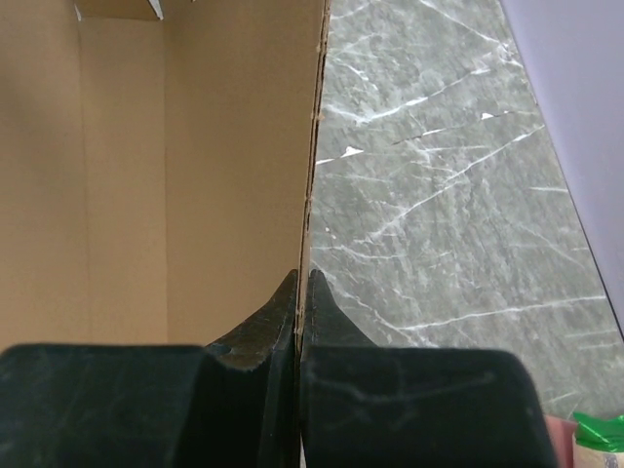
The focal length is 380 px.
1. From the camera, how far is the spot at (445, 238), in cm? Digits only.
43.9
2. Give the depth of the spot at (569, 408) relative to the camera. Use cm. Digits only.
46.4
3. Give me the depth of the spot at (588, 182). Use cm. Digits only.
50.0
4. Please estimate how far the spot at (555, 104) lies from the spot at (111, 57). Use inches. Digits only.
20.5
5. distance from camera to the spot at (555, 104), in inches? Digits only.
19.9
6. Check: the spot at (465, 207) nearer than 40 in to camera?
yes
